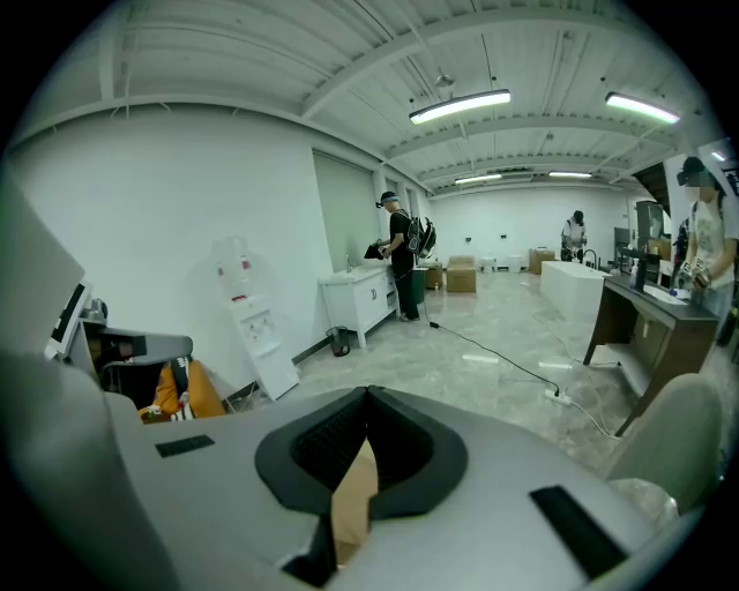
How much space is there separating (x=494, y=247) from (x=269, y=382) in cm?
627.7

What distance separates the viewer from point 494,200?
13.520 ft

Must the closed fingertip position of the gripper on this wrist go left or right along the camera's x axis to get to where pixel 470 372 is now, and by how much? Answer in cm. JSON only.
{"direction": "right", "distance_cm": 84.1}

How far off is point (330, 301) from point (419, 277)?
4.756 ft

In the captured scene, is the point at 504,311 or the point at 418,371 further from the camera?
the point at 504,311

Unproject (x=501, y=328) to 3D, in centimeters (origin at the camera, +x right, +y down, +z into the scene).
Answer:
(156.4, 29.5, 174.9)

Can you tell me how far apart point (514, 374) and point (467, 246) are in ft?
16.619

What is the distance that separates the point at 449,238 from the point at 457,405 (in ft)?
18.040

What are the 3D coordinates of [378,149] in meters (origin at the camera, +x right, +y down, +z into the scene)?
(0.176, -2.742, 2.517)

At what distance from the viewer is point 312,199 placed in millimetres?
1799

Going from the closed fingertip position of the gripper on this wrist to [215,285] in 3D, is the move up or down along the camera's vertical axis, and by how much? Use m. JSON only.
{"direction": "up", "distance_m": 0.195}

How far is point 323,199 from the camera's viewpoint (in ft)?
6.876

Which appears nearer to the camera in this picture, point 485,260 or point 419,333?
point 419,333

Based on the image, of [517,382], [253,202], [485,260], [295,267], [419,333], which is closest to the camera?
[517,382]

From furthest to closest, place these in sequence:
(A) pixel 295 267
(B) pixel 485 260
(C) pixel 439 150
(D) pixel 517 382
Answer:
(B) pixel 485 260, (C) pixel 439 150, (A) pixel 295 267, (D) pixel 517 382

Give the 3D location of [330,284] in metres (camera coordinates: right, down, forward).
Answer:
(-0.413, -0.206, 1.892)

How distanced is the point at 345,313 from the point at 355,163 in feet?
8.404

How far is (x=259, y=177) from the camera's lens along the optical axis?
1.289m

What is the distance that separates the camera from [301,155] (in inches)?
62.90

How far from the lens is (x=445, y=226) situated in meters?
5.165

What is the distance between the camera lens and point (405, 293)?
2328mm

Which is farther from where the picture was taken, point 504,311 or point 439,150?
point 439,150

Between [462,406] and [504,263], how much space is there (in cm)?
544.1

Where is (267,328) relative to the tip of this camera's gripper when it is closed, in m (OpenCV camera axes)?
(-0.776, 0.142, 1.133)

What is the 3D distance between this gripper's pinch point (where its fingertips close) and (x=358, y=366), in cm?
161.2

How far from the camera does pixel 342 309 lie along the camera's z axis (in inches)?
75.42

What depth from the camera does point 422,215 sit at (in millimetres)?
4508
